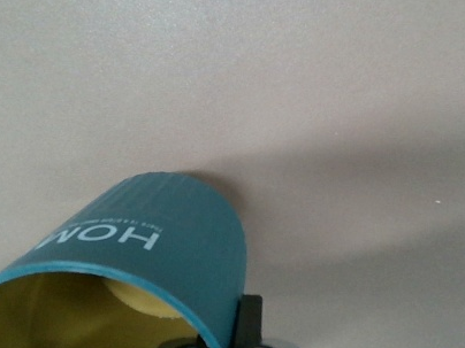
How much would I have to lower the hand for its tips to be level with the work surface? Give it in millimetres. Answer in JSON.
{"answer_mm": 64}

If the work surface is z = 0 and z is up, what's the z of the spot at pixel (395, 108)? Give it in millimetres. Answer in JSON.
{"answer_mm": 0}

